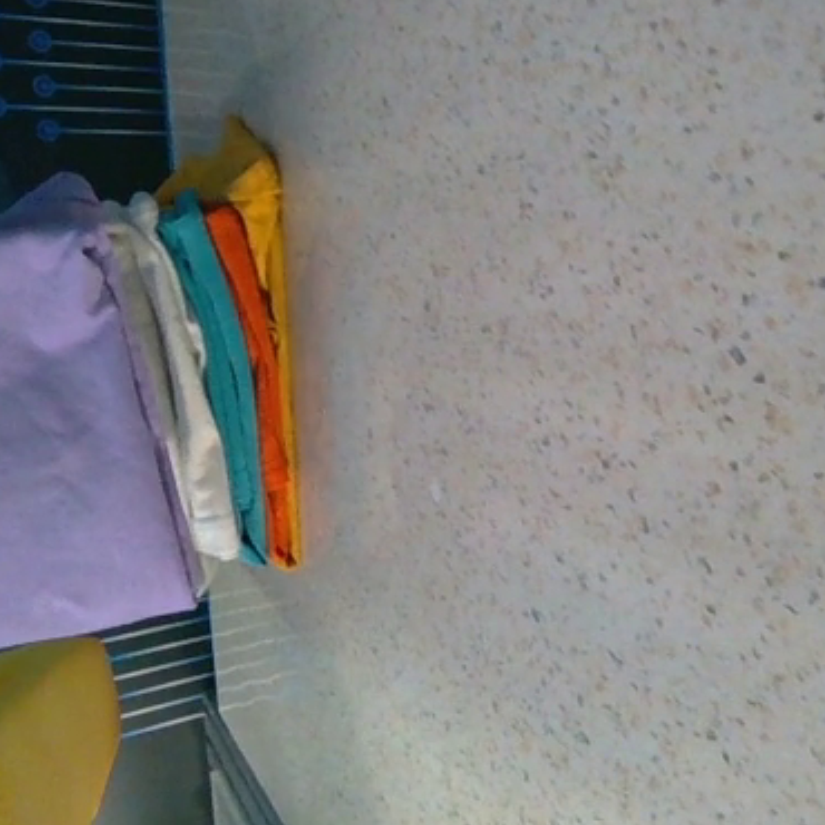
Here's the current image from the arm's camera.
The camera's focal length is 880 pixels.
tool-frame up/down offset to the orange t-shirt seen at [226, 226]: 68 mm down.
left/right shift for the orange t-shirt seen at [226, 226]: 127 mm left.
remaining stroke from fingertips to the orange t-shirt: 368 mm.
